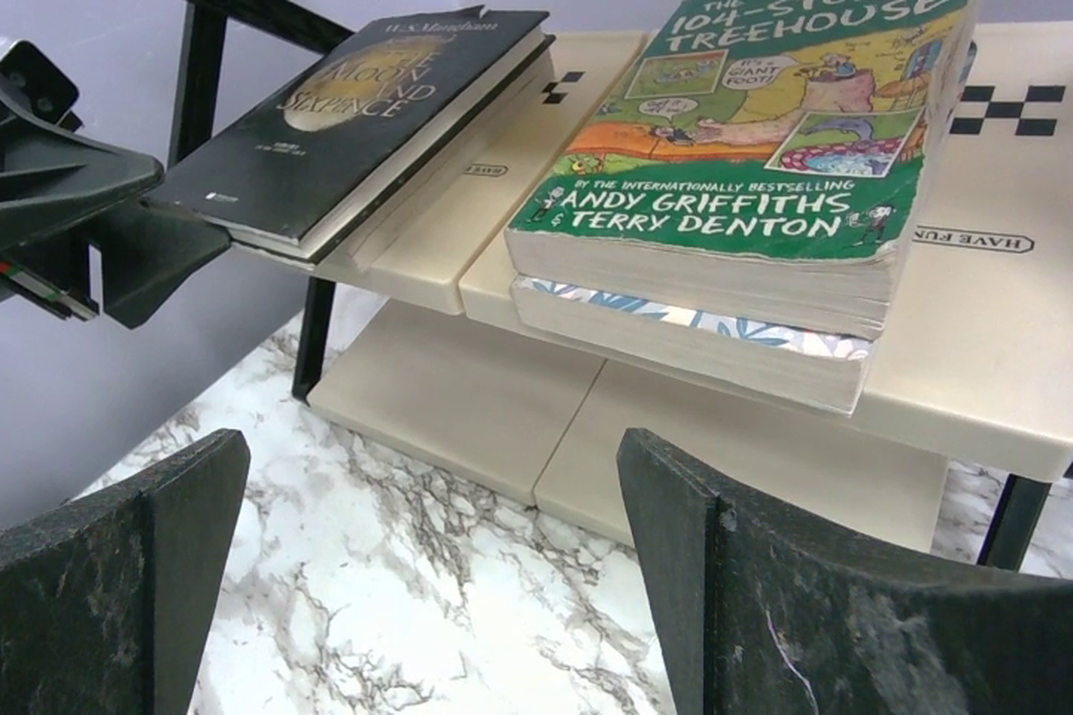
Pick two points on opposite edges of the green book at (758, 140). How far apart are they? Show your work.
Real span ~ 13.2 cm
Edge pixels: (597, 110), (932, 173)
Apparent span = sqrt((932 - 597)**2 + (173 - 110)**2) = 341 px
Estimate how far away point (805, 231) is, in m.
0.196
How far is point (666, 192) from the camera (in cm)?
23.2
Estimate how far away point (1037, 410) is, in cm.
19.5
